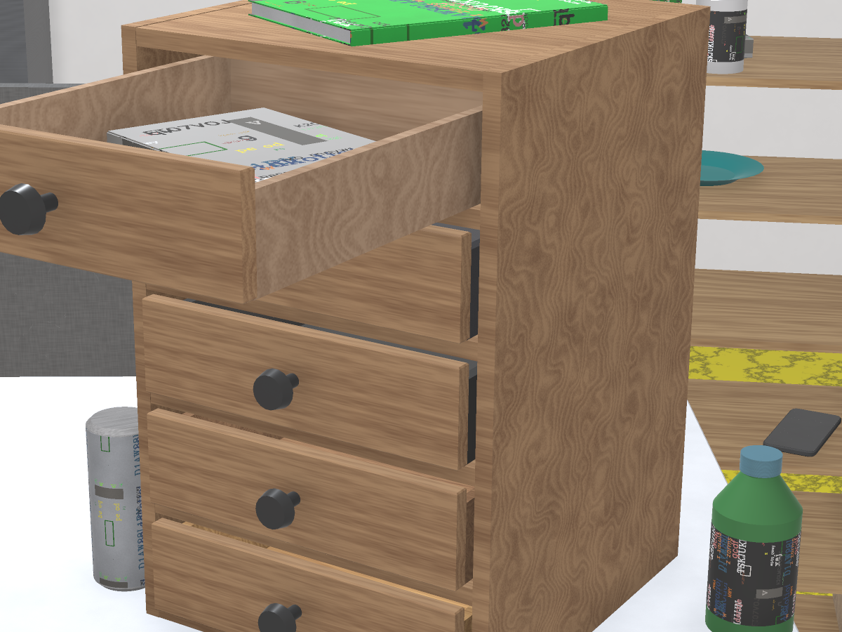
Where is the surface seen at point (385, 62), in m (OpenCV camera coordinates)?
(-0.022, -0.155, 1.119)

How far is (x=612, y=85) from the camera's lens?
1.207m

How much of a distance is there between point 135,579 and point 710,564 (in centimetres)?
43.3

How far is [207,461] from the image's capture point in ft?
4.172

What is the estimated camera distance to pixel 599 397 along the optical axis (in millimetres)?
1279

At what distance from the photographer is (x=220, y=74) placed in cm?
127.8

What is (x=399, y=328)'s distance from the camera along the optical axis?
115.2cm

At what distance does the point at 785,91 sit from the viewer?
4227 mm

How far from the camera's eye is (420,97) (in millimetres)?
1208

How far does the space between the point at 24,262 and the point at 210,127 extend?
76.0cm

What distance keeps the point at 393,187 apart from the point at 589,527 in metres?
0.375

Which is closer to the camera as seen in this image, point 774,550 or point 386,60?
point 386,60

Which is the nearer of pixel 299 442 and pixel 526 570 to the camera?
pixel 526 570

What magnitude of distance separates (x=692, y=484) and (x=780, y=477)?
287 mm

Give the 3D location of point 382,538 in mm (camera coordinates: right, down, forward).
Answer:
(-26, 147, 1206)

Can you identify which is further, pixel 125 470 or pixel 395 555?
pixel 125 470

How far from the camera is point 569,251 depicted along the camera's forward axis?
1196 mm
